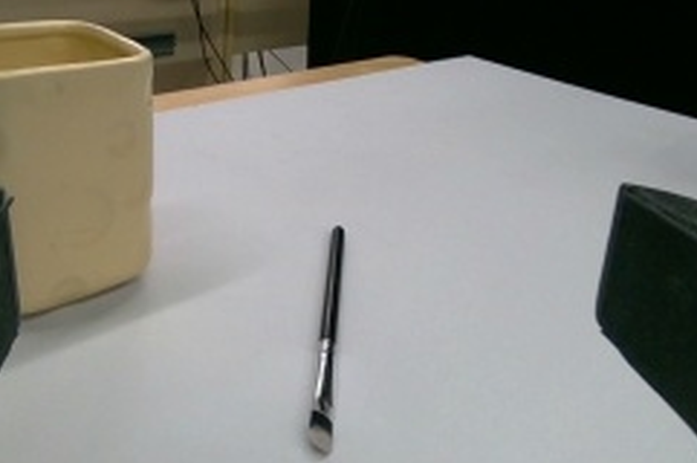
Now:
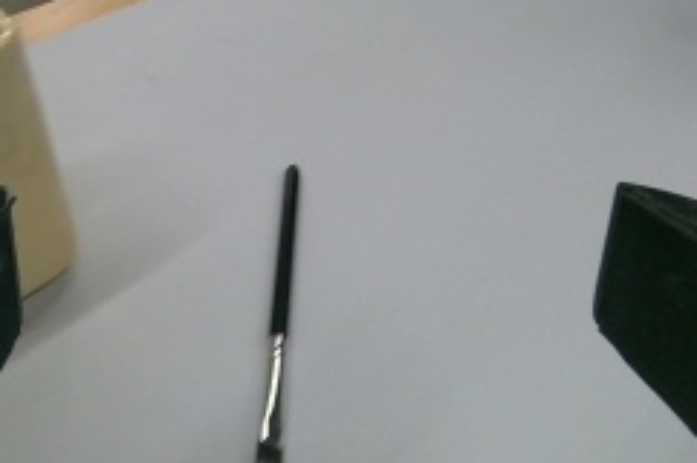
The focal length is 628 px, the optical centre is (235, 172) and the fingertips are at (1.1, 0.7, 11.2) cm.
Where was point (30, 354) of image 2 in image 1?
[100, 338]
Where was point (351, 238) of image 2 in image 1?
[391, 282]
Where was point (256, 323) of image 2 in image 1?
[307, 332]
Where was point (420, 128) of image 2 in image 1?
[449, 212]
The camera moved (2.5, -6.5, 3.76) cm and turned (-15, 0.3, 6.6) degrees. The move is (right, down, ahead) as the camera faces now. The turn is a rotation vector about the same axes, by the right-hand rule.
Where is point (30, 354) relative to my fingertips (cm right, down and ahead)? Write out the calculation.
In image 1: (100, 338)
Lens distortion: small
Without the rotation = (100, 338) rotated by (15, -0.3, -6.6) degrees = (111, 184)
Disparity in y = 184 − 354 = -170 px
Pixels from centre = 184 − 172 = 12 px
Depth = (focal length × move down − pixels from centre × move ahead) ÷ disparity = (628 × (-6.5) − 12 × 3.76) ÷ (-170) = (-4082 − 45.12) ÷ (-170) = -4127.12 ÷ (-170) = 24.3 cm
Right of the camera = (x − centre x) × depth ÷ focal length = (30 − 235) × 24.3 ÷ 628 = -7.9 cm
Down from the camera = (y − centre y) × depth ÷ focal length = (354 − 172) × 24.3 ÷ 628 = 7.0 cm
Offset = (right, down, depth) − fingertips = (-7.9, 7.0, 24.3) − (1.1, 0.7, 11.2) = (-9.0, 6.3, 13.1) cm
Is that point where the fingertips would close? no
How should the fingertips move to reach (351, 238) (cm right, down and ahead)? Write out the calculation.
In image 1: (391, 282)
Lens distortion: small
Without the rotation = (391, 282) rotated by (15, -0.3, -6.6) degrees = (388, 98)
Disparity in y = 98 − 238 = -140 px
Pixels from centre = 98 − 172 = -74 px
Depth = (focal length × move down − pixels from centre × move ahead) ÷ disparity = (628 × (-6.5) − (-74) × 3.76) ÷ (-140) = (-4082 − (-278.24)) ÷ (-140) = -3803.76 ÷ (-140) = 27.2 cm
Right of the camera = (x − centre x) × depth ÷ focal length = (351 − 235) × 27.2 ÷ 628 = 5.0 cm
Down from the camera = (y − centre y) × depth ÷ focal length = (238 − 172) × 27.2 ÷ 628 = 2.9 cm
Offset = (right, down, depth) − fingertips = (5.0, 2.9, 27.2) − (1.1, 0.7, 11.2) = (3.9, 2.2, 16.0) cm
Is that point where the fingertips would close? no
